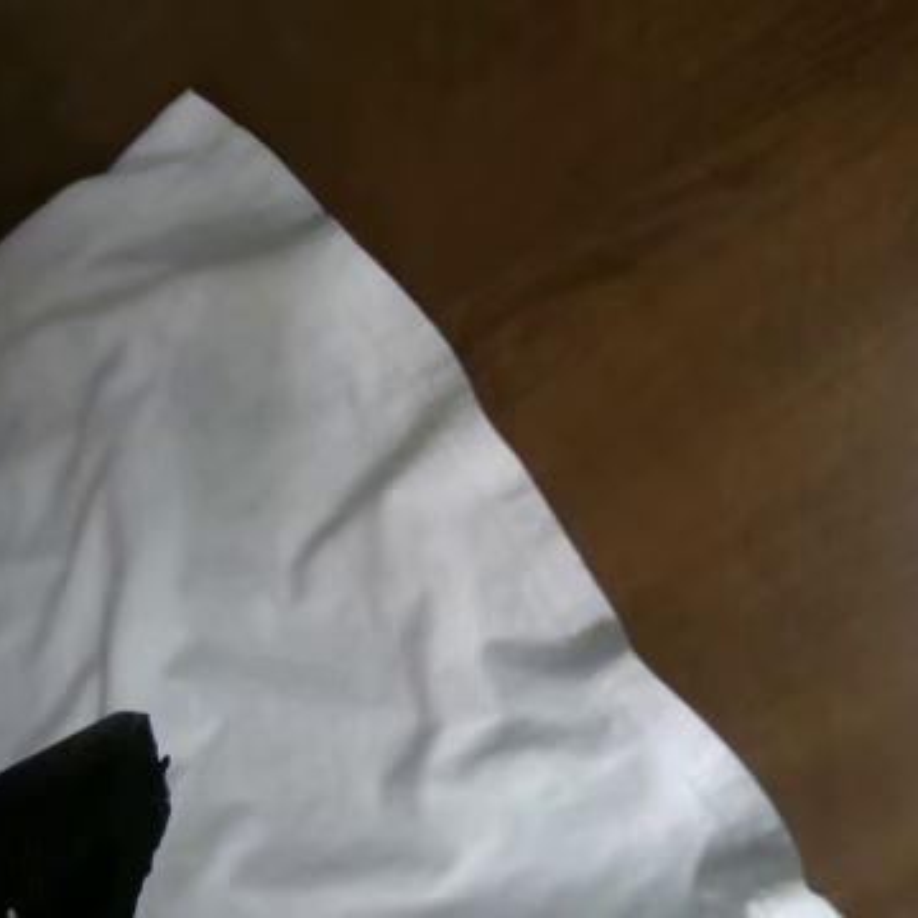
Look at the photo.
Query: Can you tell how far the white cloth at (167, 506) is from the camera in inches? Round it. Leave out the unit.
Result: 13
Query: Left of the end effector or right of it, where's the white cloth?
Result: left
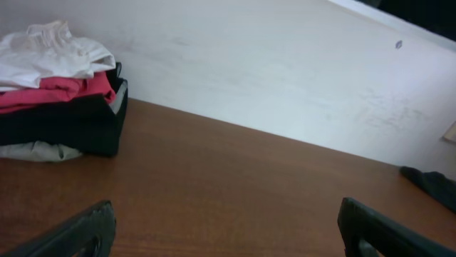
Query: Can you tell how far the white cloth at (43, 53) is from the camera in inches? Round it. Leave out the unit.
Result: 15
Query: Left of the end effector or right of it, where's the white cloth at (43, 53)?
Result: left
